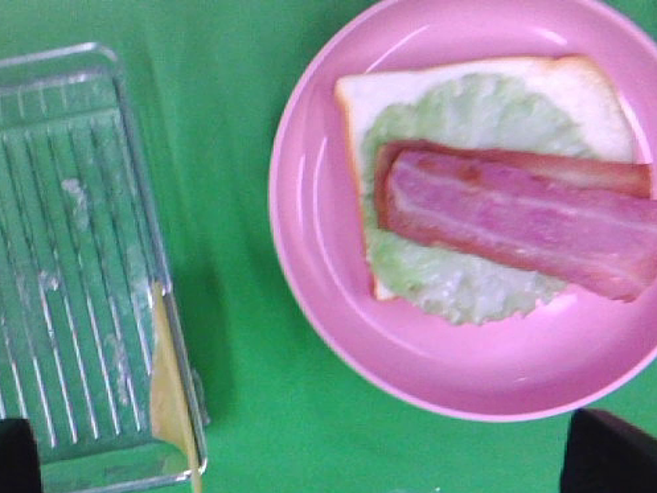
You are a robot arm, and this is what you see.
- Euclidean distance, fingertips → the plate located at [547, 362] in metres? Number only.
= 0.243
